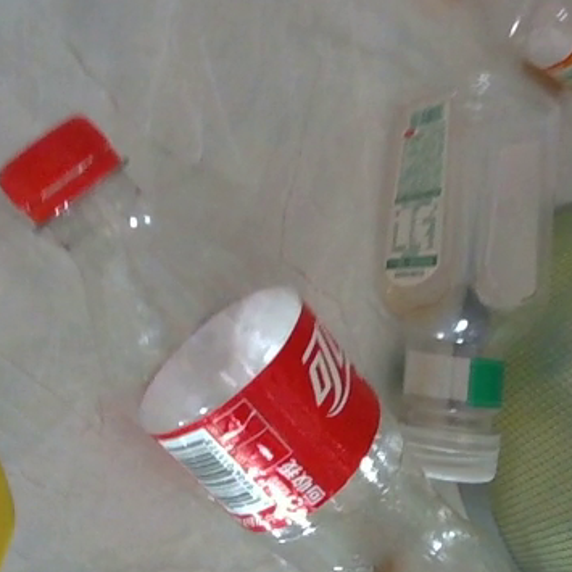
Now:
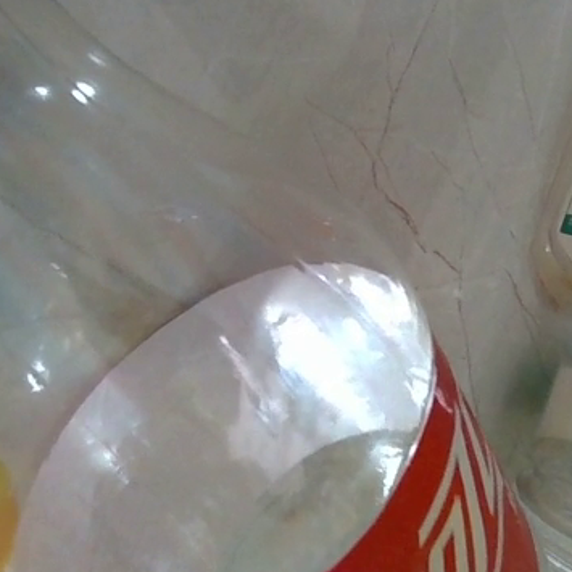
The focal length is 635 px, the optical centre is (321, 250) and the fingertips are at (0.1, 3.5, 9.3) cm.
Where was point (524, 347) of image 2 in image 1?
[391, 345]
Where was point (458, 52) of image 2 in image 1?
[313, 189]
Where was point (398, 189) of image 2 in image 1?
[296, 261]
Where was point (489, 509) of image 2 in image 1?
[339, 365]
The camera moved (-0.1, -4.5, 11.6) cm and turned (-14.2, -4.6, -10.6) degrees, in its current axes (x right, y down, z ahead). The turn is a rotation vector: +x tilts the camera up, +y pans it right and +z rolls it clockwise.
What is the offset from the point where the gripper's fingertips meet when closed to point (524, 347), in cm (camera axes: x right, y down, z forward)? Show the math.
In image 1: (391, 345)
Lens distortion: small
With the camera's turn undone = (391, 345) rotated by (14.2, 4.6, 10.6) degrees = (438, 204)
Shift in y = 204 - 347 = -143 px
Pixels from centre = 204 - 250 = -46 px
Depth = (focal length * move down - pixels from centre * move ahead) / shift = (635 * (-4.5) - (-46) * 11.6) / (-143) = (-2857.5 - (-533.6)) / (-143) = -2323.9 / (-143) = 16.3 cm
Right of the camera = (x - centre x) * depth / focal length = (524 - 321) * 16.3 / 635 = 5.2 cm
Down from the camera = (y - centre y) * depth / focal length = (347 - 250) * 16.3 / 635 = 2.5 cm
Offset = (right, down, depth) - fingertips = (5.2, 2.5, 16.3) - (0.1, 3.5, 9.3) = (5.1, -1.0, 7.0) cm
Would closing now pinch that exact spot? no
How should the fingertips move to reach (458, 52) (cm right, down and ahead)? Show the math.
In image 1: (313, 189)
Lens distortion: small
With the camera's turn undone = (313, 189) rotated by (14.2, 4.6, 10.6) degrees = (392, 28)
Shift in x = 392 - 458 = -66 px
Pixels from centre = 392 - 321 = 71 px
Depth = (focal length * move right - pixels from centre * move ahead) / shift = (635 * (-0.1) - 71 * 11.6) / (-66) = (-63.5 - 823.6) / (-66) = -887.1 / (-66) = 13.4 cm
Right of the camera = (x - centre x) * depth / focal length = (458 - 321) * 13.4 / 635 = 2.9 cm
Down from the camera = (y - centre y) * depth / focal length = (52 - 250) * 13.4 / 635 = -4.2 cm
Offset = (right, down, depth) - fingertips = (2.9, -4.2, 13.4) - (0.1, 3.5, 9.3) = (2.8, -7.7, 4.1) cm
Would closing now pinch that exact spot? no
